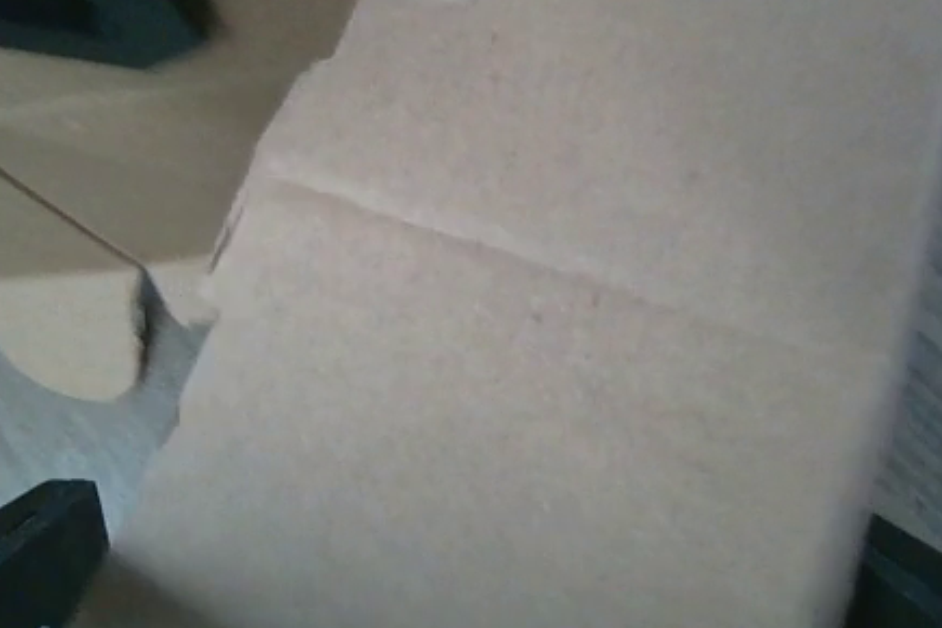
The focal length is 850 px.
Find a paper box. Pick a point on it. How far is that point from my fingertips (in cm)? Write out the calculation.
Where the fingertips would meet: at (432, 532), depth ~ 9.5 cm
Paper box: at (516, 471), depth ~ 7.7 cm
Ahead = object depth - fingertip depth = 7.7 - 9.5 = -1.8 cm
Right of the fingertips ~ 0.7 cm
Down from the fingertips ~ -1.2 cm
Straight-line distance = sqrt(ahead**2 + right**2 + down**2) = sqrt((-1.8)**2 + 0.7**2 + (-1.2)**2) = 2.3 cm
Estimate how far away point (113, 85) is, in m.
0.150
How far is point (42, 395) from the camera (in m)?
0.264
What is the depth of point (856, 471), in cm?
7.2
